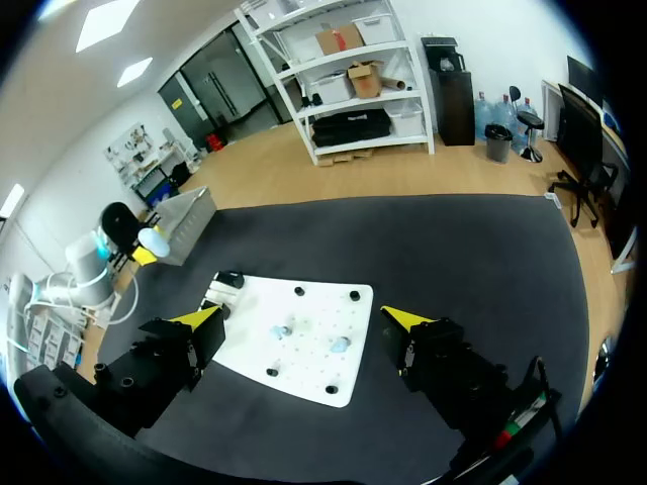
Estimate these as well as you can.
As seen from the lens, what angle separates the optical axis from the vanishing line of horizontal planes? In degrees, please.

about 47°

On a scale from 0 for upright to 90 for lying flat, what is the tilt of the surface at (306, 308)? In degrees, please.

about 90°

